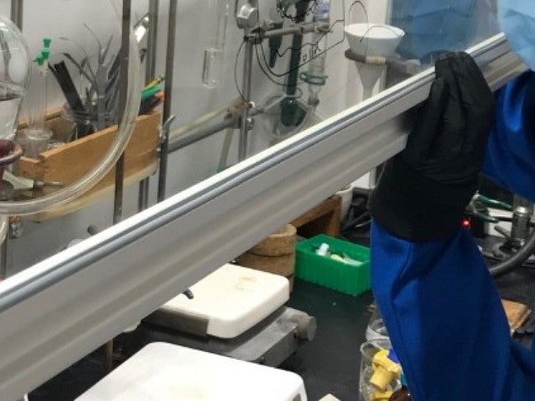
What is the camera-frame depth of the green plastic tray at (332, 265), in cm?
209.2
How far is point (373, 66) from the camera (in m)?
1.325
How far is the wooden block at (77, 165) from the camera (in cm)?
101.2
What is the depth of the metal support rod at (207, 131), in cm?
110.8
